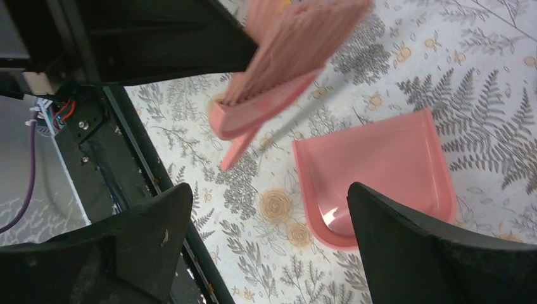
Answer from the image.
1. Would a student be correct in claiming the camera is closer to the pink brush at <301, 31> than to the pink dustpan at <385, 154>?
Yes.
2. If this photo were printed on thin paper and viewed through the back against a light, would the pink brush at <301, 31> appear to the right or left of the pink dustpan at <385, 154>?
Right.
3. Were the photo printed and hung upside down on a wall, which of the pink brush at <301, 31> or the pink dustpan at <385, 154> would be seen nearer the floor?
The pink brush.
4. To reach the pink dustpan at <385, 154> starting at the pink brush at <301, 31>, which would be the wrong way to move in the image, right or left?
Left.
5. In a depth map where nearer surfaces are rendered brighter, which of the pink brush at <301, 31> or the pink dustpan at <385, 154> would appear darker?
The pink dustpan.
